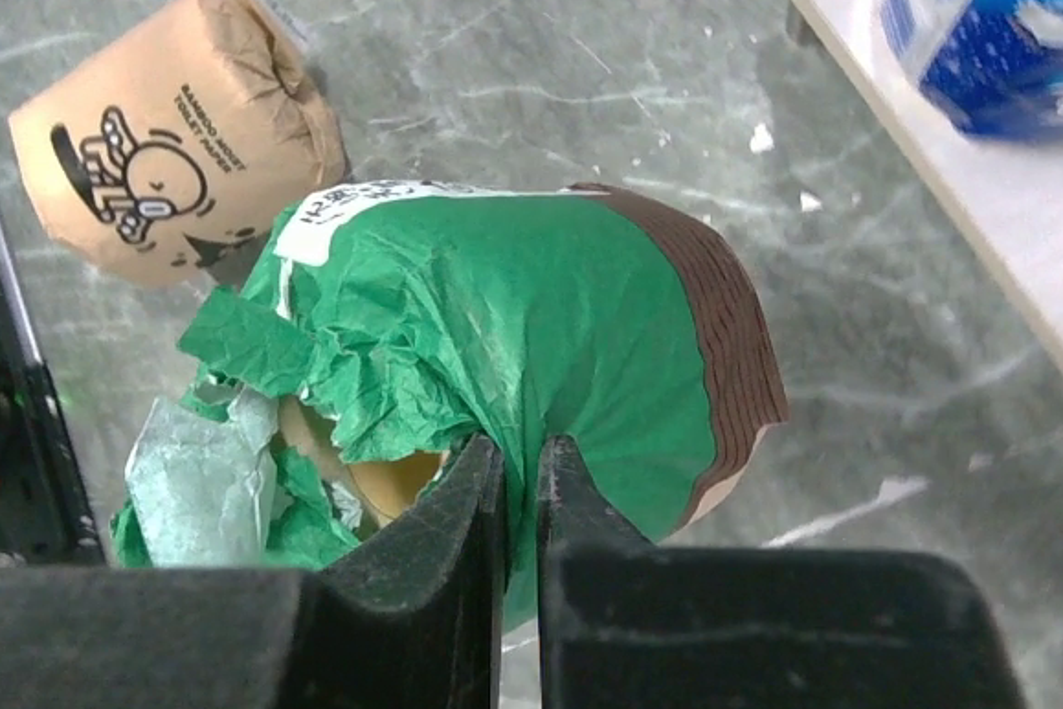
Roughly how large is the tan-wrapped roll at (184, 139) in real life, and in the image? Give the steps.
True size ≈ 14.4 cm
Edge pixels: (49, 232), (304, 58)
Size in the image = √((304 - 49)² + (232 - 58)²) = 309 px
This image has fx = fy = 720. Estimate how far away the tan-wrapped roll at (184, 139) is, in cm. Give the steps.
Distance = focal length × true size / size in the image = 720 × 14.4 / 309 = 33.6 cm
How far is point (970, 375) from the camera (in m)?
0.326
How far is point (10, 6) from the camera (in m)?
0.469
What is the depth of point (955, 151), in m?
0.273
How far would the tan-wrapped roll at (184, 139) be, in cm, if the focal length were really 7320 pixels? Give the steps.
Distance = focal length × true size / size in the image = 7320 × 14.4 / 309 = 341.1 cm
